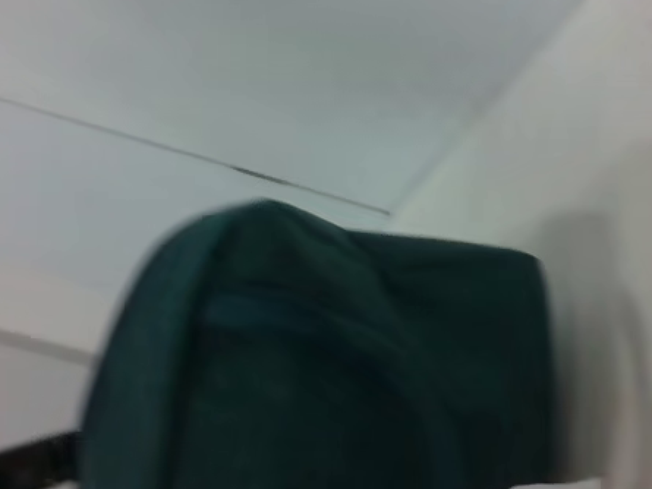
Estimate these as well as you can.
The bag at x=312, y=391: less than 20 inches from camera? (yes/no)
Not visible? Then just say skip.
yes
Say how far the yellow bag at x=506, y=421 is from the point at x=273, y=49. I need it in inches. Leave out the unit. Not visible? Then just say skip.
skip
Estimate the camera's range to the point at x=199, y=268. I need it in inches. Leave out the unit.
13.7
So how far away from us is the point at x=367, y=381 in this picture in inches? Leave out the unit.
13.3
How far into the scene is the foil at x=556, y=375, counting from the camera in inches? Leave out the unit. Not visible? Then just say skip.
skip
